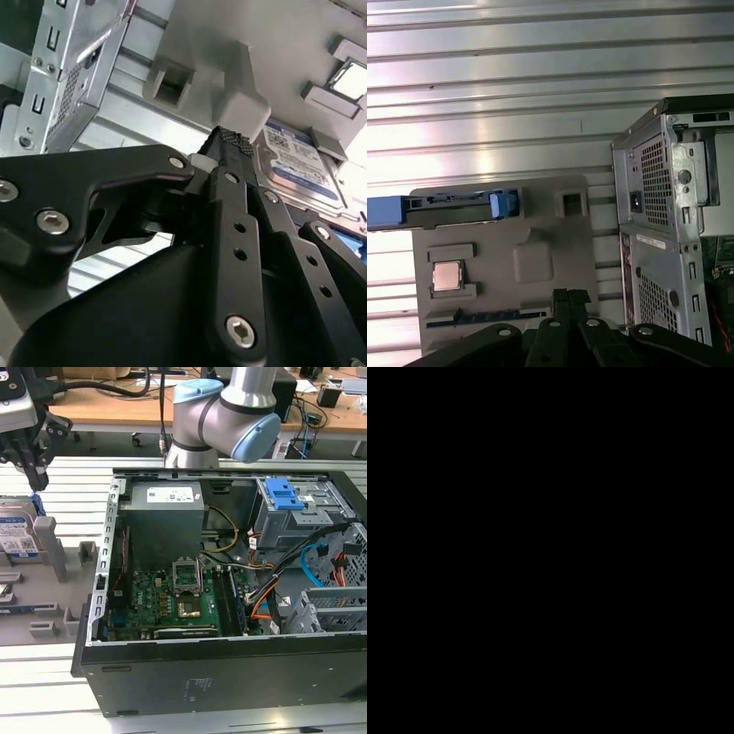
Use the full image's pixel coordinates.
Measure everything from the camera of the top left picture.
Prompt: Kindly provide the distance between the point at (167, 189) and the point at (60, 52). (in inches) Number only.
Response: 4.5

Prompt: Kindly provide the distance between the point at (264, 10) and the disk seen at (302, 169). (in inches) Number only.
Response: 5.6

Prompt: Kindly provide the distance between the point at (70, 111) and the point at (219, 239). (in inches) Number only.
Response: 10.9

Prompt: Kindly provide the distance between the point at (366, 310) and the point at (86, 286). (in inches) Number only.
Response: 19.6

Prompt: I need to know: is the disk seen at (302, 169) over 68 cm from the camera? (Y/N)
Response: N

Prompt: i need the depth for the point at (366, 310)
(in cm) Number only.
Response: 9.6

